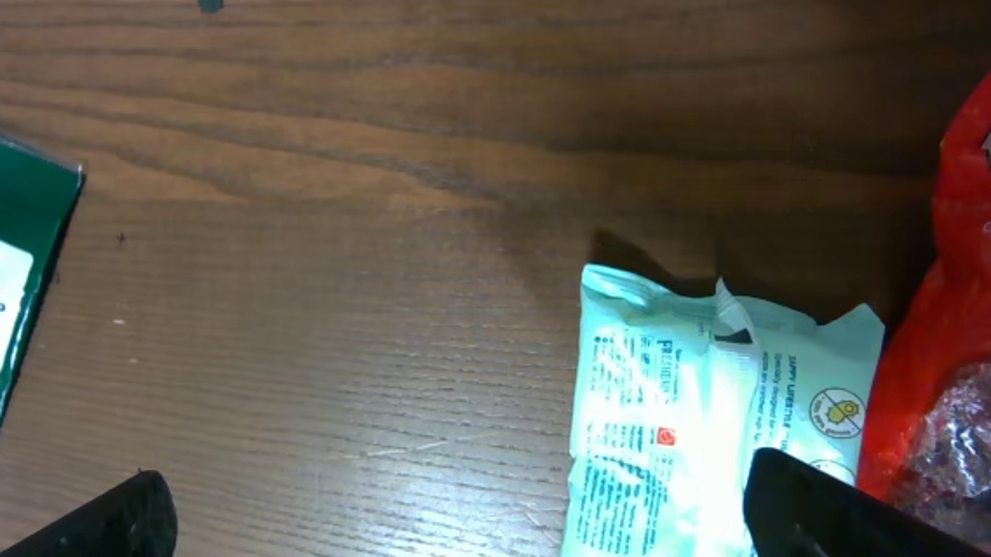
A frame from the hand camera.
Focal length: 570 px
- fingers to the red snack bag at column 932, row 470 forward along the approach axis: 45 millimeters.
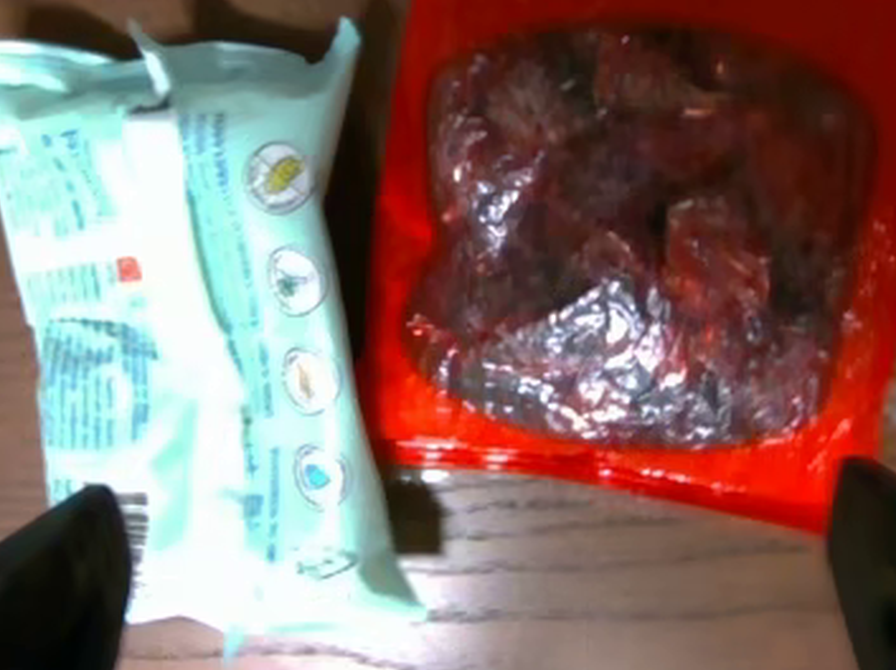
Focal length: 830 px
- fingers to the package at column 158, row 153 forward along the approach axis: 72 millimeters.
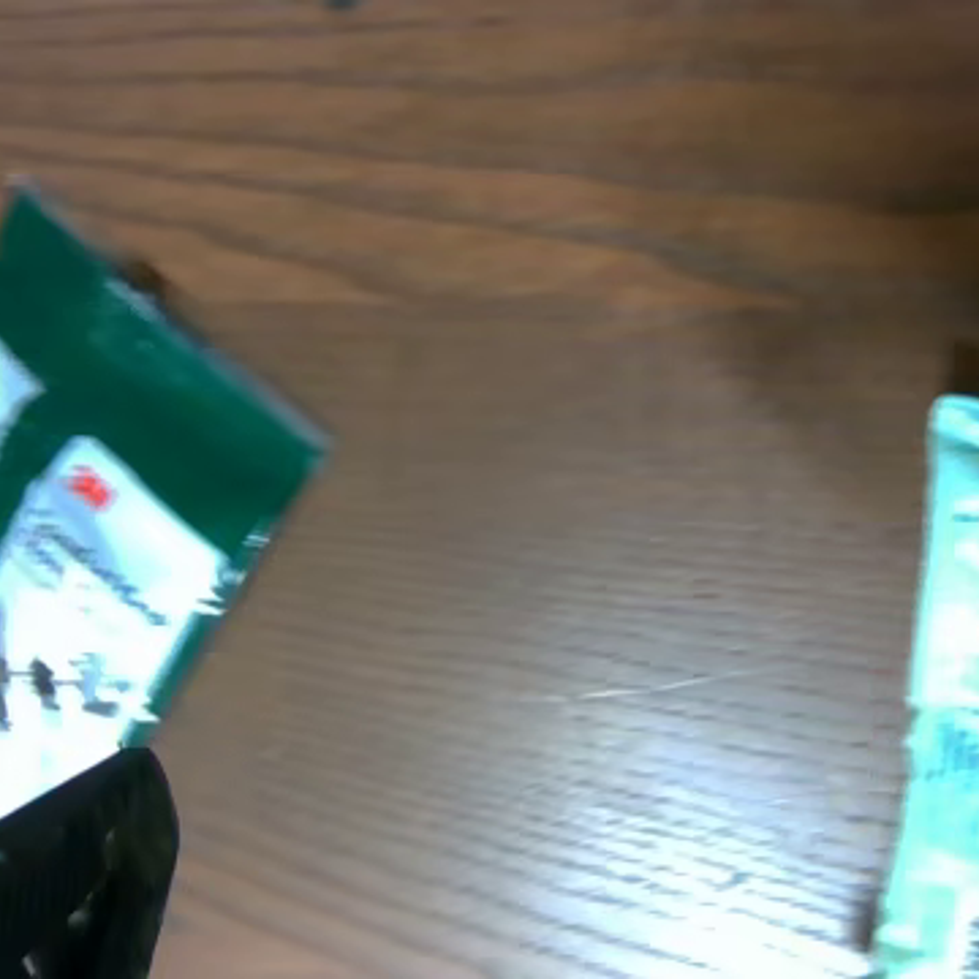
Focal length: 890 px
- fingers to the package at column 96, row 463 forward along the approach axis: 166 millimeters.
